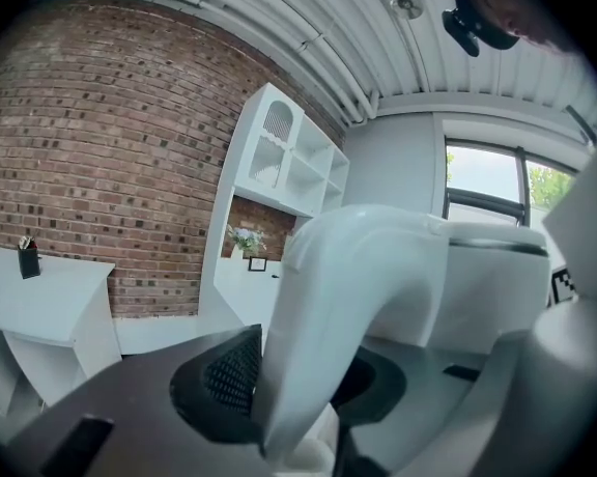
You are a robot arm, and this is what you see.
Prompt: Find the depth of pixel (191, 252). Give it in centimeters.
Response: 88.6

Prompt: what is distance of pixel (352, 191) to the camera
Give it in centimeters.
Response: 175.2

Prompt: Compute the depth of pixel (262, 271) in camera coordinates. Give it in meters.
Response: 1.213

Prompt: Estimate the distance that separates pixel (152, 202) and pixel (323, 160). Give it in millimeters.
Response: 1275

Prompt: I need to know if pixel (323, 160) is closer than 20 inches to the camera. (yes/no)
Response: no

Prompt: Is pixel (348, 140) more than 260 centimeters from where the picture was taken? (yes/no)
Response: no

